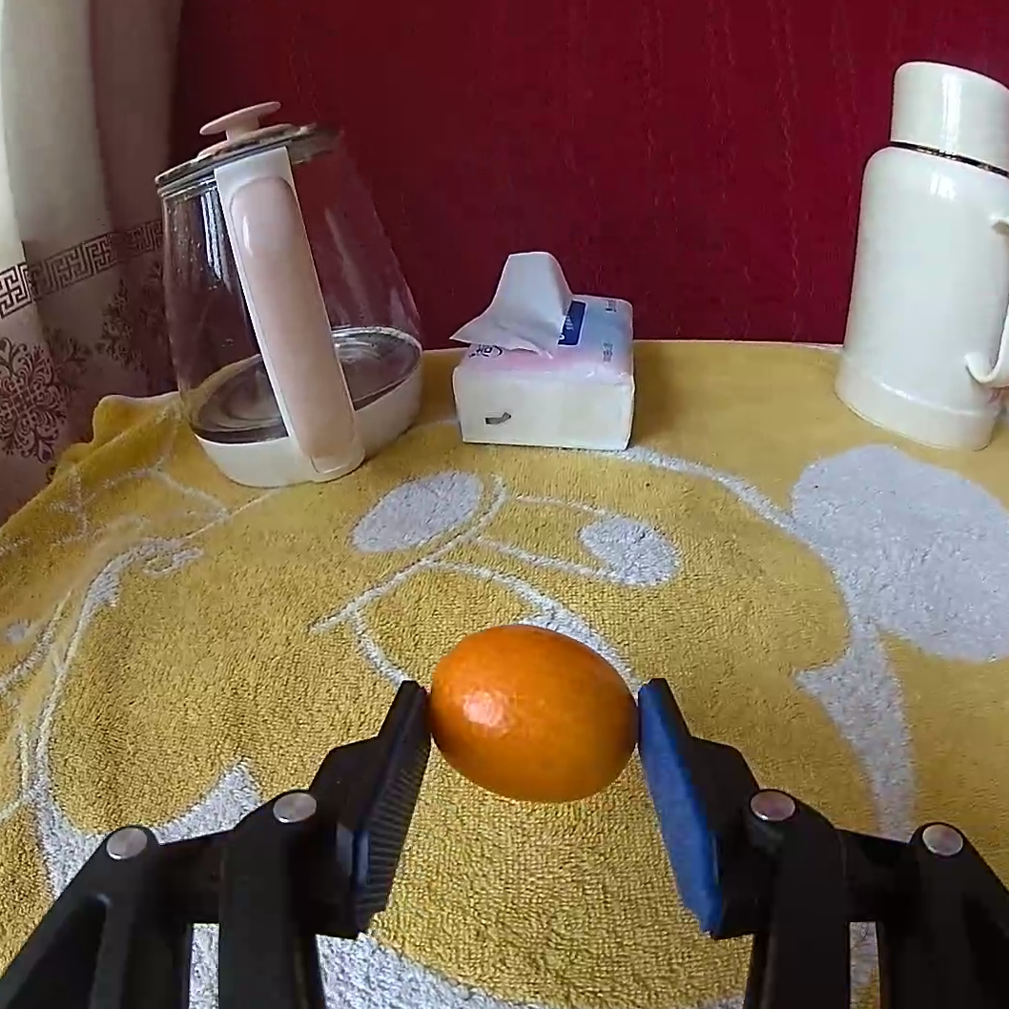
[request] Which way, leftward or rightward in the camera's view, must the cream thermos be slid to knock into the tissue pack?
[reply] Leftward
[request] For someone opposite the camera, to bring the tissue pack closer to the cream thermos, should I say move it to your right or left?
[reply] Left
